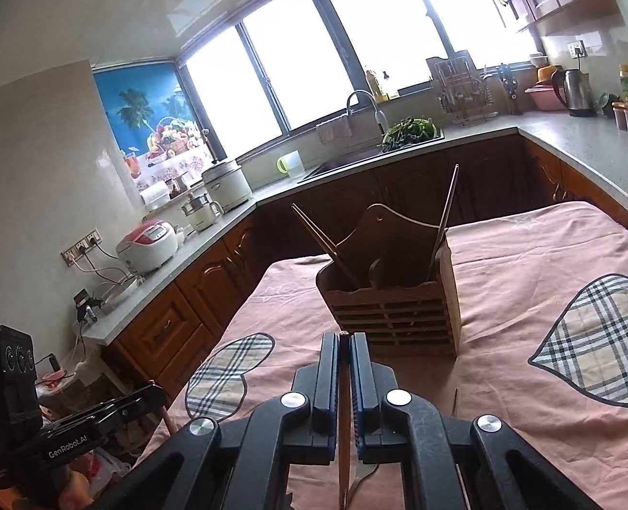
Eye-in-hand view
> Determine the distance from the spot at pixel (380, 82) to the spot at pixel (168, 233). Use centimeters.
149.6 centimeters
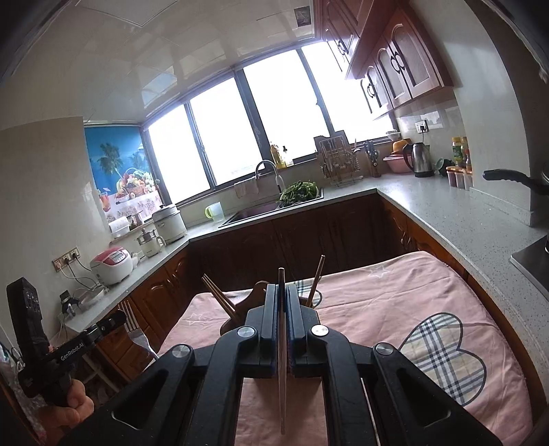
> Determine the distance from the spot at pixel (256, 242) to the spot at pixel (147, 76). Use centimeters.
174.1 centimeters
